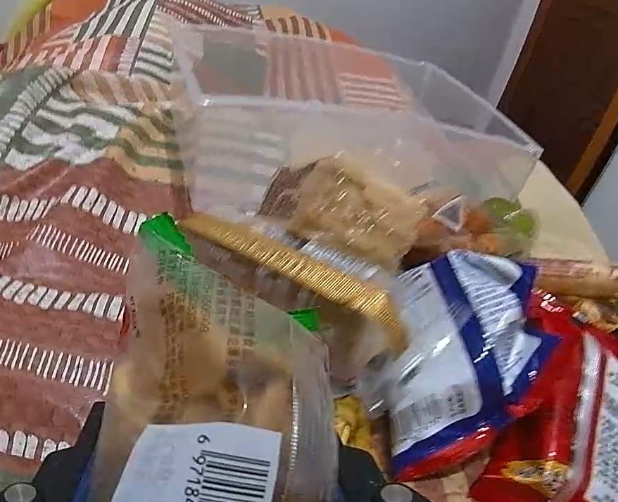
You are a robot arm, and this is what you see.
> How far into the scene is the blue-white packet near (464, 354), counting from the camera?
Close to 0.156 meters.
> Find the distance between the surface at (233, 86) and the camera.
Around 0.345 meters.
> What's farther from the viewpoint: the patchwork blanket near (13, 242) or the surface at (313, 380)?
The patchwork blanket near (13, 242) is the more distant one.
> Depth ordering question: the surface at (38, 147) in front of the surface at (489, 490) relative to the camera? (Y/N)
N
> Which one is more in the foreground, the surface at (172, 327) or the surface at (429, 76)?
The surface at (172, 327) is closer to the camera.
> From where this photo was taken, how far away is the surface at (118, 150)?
0.254 meters.
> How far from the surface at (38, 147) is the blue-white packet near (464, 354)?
Roughly 0.279 meters.
